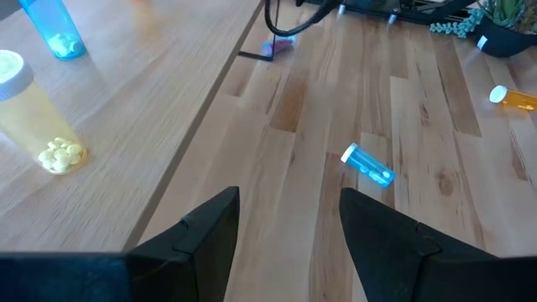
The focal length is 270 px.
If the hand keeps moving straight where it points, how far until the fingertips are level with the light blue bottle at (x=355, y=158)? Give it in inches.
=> The light blue bottle at (x=355, y=158) is 8.4 in ahead.
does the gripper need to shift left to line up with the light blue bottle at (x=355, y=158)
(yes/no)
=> No
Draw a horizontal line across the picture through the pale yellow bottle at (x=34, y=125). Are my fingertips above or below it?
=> In the picture, the fingertips are below the pale yellow bottle at (x=34, y=125).
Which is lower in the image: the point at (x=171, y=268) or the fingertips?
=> The point at (x=171, y=268) is lower in the image.
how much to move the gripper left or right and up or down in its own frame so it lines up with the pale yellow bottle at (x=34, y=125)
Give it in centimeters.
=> The in-plane displacement from the gripper axis to the pale yellow bottle at (x=34, y=125) amounts to 11.8 cm left and 2.5 cm up.
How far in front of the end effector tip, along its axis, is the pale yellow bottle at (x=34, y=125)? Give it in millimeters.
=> Close to 23 mm.
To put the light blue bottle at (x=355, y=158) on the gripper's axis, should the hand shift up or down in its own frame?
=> In the tool frame, the vertical direction toward the light blue bottle at (x=355, y=158) is down.
